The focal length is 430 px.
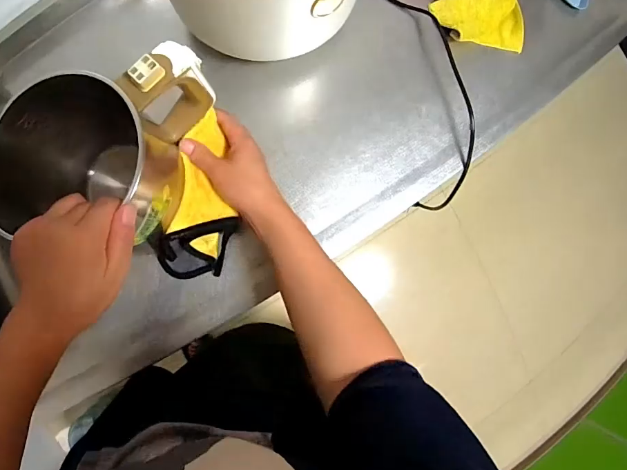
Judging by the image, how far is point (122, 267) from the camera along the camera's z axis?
0.938 feet

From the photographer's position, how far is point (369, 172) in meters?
0.555

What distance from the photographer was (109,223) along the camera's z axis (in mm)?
283

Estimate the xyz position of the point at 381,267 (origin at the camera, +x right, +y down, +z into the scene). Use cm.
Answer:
(21.5, 10.2, 132.1)

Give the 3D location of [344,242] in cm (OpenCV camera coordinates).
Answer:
(4.0, 0.9, 55.2)

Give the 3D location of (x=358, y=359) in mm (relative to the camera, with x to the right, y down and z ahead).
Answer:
(42, 107, 359)

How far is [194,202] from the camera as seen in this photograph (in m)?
0.448

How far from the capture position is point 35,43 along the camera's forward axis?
500mm

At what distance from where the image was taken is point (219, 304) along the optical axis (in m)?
0.526

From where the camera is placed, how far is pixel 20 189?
37.7 cm

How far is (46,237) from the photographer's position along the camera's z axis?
25.1cm

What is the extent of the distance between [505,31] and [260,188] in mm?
484

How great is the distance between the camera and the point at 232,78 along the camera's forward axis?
551 millimetres
